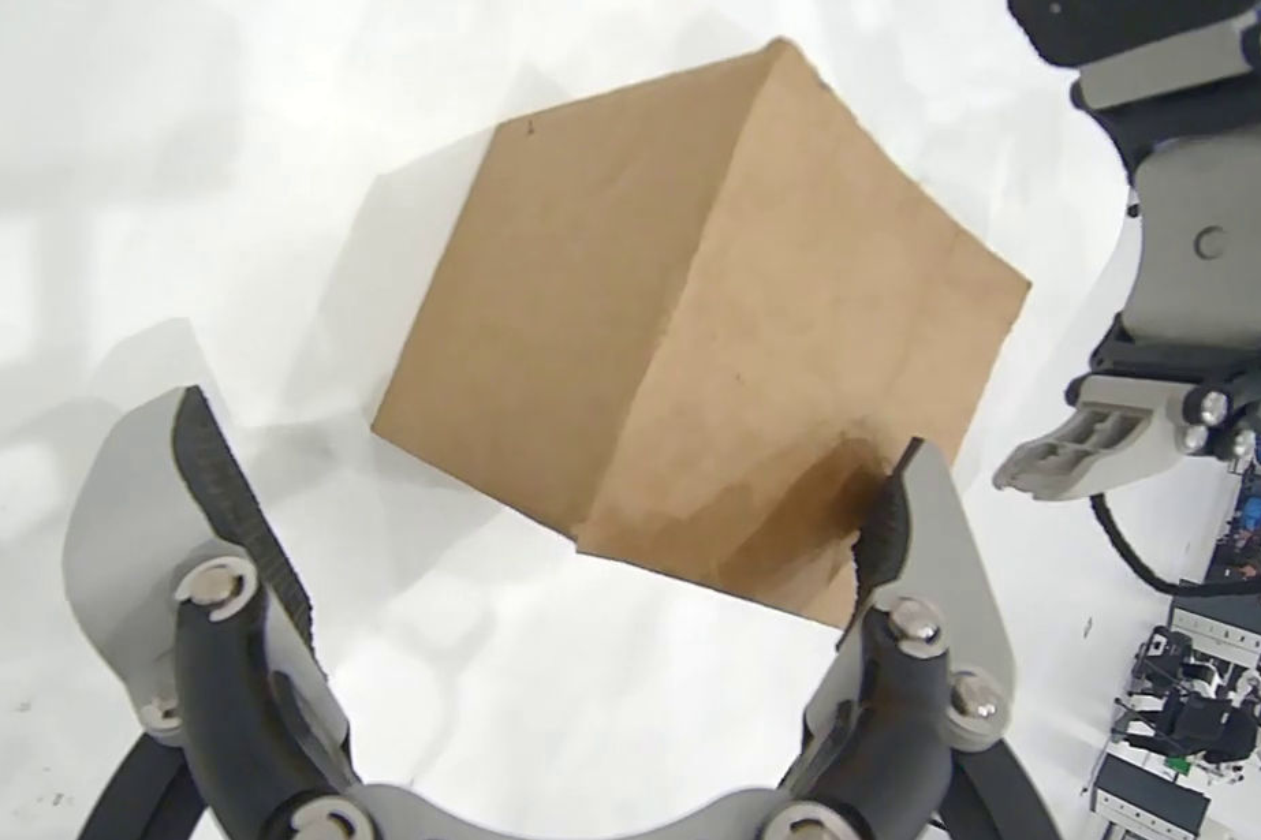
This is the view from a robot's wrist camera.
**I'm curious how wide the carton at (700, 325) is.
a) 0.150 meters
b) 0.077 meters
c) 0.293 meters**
b) 0.077 meters

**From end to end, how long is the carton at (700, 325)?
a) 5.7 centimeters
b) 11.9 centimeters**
b) 11.9 centimeters

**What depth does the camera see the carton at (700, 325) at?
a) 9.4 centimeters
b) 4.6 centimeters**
a) 9.4 centimeters

